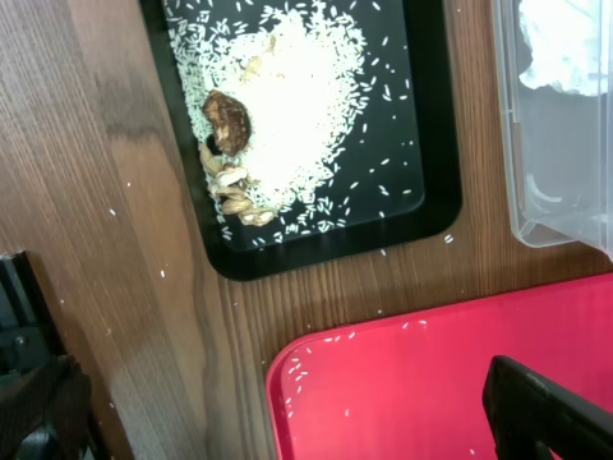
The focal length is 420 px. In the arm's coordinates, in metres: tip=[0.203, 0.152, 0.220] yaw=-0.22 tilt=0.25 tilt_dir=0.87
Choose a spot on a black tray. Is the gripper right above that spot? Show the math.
Black tray: at (420, 212)
Going straight down, the gripper lands at: (250, 204)
Offset right in the picture ≈ 0.139 m
Offset up in the picture ≈ -0.008 m
Picture right, in the arm's axes = (cos(yaw), sin(yaw)) = (cos(-0.22), sin(-0.22)) = (0.976, -0.218)
Picture up, in the arm's axes = (-sin(yaw), cos(yaw)) = (0.218, 0.976)
Move = offset right × picture right + offset up × picture up = 0.139 × (0.976, -0.218) + (-0.008) × (0.218, 0.976) = (0.134, -0.038) m
Goal = tip + move = (0.203, 0.152) + (0.134, -0.038) = (0.337, 0.114) m
Length of the move = √(0.134² + (-0.038)²) = 0.139 m
Lined up (within 0.02 m)? 0.139 ≥ 0.02, so no
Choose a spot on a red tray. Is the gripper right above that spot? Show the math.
Red tray: at (376, 383)
Going straight down, the gripper lands at: (250, 204)
Offset right in the picture ≈ 0.114 m
Offset up in the picture ≈ -0.168 m
Picture right, in the arm's axes = (cos(yaw), sin(yaw)) = (cos(-0.22), sin(-0.22)) = (0.976, -0.218)
Picture up, in the arm's axes = (-sin(yaw), cos(yaw)) = (0.218, 0.976)
Move = offset right × picture right + offset up × picture up = 0.114 × (0.976, -0.218) + (-0.168) × (0.218, 0.976) = (0.075, -0.189) m
Goal = tip + move = (0.203, 0.152) + (0.075, -0.189) = (0.278, -0.037) m
Length of the move = √(0.075² + (-0.189)²) = 0.203 m
Lined up (within 0.02 m)? 0.203 ≥ 0.02, so no
